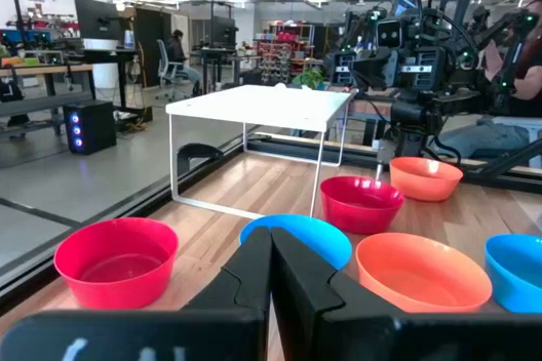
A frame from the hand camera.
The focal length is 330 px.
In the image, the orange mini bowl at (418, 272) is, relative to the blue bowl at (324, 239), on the right.
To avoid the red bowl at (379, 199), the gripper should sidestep left.
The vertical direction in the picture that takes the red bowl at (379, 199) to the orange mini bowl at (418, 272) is down.
